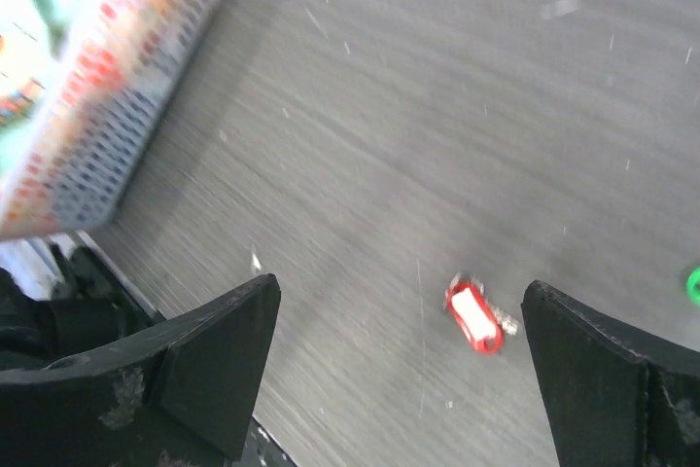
the basket at pixel x=132, y=39 approach depth from the gripper tips: 256 mm
the basket at pixel x=132, y=39 side relative to gripper (left/right): Left
